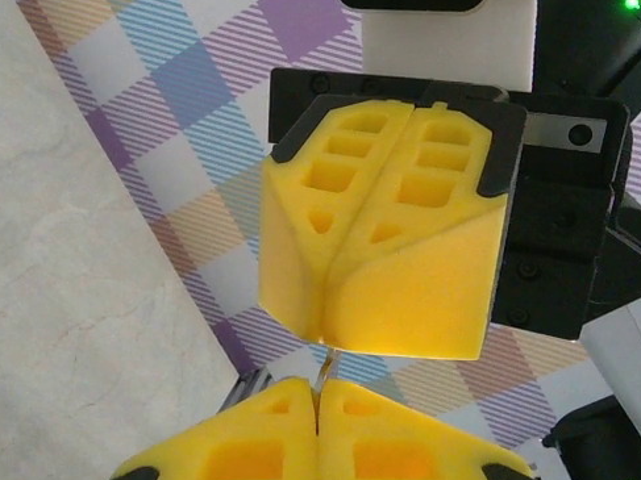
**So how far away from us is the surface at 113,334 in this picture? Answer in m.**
The surface at 113,334 sits about 0.524 metres away.

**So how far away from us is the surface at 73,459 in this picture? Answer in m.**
The surface at 73,459 sits about 0.421 metres away.

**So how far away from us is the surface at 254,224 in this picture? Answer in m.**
The surface at 254,224 sits about 0.723 metres away.

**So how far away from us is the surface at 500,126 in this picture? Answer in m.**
The surface at 500,126 sits about 0.114 metres away.

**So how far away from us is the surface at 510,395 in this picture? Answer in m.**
The surface at 510,395 sits about 0.729 metres away.

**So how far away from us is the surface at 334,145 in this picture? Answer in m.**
The surface at 334,145 sits about 0.115 metres away.

